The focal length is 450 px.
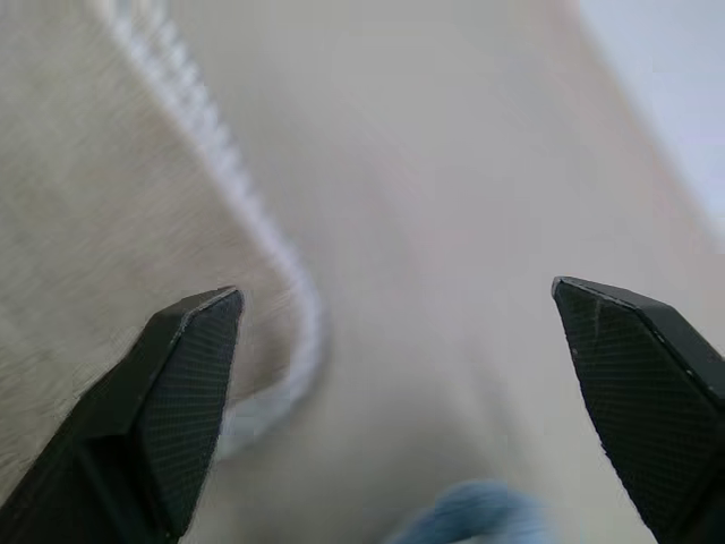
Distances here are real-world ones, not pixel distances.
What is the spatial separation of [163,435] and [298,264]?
96 millimetres

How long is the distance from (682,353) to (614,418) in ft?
0.070

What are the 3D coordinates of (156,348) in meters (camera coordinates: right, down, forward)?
(-0.031, 0.012, 0.069)

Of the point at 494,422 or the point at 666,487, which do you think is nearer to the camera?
the point at 666,487

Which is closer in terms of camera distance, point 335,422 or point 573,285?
point 573,285

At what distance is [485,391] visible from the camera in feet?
0.573

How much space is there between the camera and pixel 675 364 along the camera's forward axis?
64 millimetres

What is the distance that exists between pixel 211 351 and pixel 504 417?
5.01 inches

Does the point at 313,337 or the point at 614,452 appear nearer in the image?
the point at 614,452

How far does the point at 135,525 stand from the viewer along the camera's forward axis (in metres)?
0.061

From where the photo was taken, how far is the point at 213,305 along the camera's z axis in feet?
0.283

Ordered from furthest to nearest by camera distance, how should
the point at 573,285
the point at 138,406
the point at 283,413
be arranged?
the point at 283,413 > the point at 573,285 > the point at 138,406

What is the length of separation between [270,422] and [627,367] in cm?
9.1

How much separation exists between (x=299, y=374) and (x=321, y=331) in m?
0.017

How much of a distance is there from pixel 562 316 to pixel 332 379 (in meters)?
0.075

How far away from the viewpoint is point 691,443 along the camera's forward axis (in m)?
0.061

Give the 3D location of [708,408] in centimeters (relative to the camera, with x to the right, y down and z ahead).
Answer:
(4.8, 1.9, 6.0)

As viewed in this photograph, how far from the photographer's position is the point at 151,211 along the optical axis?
0.437 ft

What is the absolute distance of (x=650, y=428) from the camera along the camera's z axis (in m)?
0.070

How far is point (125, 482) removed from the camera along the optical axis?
0.194 ft

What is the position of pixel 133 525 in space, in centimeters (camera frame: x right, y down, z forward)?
(-3.1, 3.5, 6.1)

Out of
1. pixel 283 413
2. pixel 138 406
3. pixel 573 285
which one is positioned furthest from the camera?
pixel 283 413

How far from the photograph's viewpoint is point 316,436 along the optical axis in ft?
0.438
